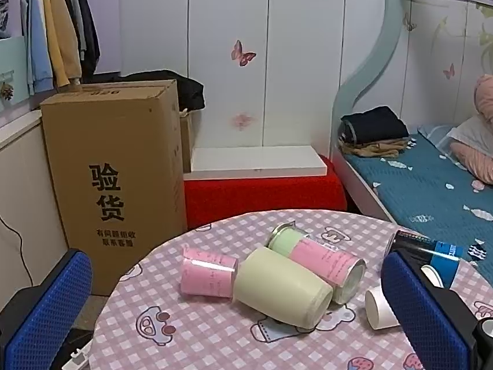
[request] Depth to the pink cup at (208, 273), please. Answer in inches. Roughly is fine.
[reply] About 17 inches.
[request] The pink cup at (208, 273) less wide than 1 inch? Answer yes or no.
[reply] No.
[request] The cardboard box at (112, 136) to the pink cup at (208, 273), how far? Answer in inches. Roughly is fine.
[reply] About 31 inches.
